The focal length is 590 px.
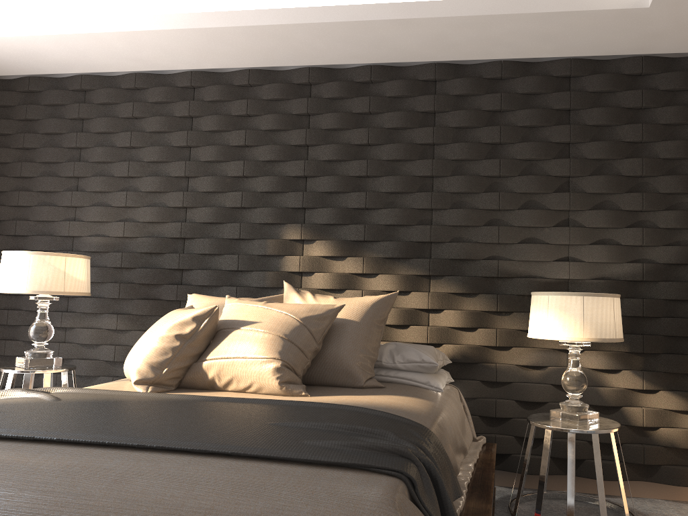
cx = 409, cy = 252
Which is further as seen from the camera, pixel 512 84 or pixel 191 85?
pixel 191 85

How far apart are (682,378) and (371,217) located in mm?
1983

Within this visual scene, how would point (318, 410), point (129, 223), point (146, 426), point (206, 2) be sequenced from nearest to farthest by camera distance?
point (146, 426)
point (318, 410)
point (206, 2)
point (129, 223)

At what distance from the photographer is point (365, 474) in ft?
5.09

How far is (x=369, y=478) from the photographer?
1.53 meters

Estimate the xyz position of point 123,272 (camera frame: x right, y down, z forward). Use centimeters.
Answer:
(-185, 13, 384)

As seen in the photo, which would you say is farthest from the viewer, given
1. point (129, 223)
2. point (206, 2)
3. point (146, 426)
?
point (129, 223)

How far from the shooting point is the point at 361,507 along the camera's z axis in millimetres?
1395

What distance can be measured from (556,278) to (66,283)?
272cm

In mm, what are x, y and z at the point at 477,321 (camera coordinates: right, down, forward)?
(396, 402, 3425)

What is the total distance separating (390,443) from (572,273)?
6.31ft

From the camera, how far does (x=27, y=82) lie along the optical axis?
405cm

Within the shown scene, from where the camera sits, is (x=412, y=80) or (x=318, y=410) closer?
(x=318, y=410)

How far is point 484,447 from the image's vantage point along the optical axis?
10.5 ft

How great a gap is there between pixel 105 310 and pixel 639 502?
340 cm

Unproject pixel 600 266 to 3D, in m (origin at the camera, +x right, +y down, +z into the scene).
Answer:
(1.09, 0.08, 3.37)

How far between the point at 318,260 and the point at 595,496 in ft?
6.81

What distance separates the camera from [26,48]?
3.61 meters

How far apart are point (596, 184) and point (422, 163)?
3.33ft

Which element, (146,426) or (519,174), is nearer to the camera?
(146,426)

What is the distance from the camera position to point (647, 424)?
3216mm

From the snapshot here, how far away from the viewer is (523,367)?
338 cm

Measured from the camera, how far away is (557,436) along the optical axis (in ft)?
10.9
